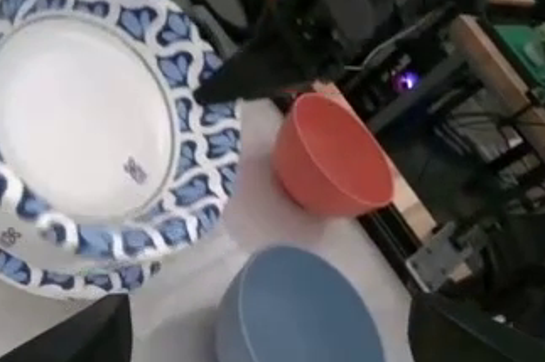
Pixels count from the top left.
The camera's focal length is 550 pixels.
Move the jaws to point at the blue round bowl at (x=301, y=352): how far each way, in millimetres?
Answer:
right by 59; down by 215
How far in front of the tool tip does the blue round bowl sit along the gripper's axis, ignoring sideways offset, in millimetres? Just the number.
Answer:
320
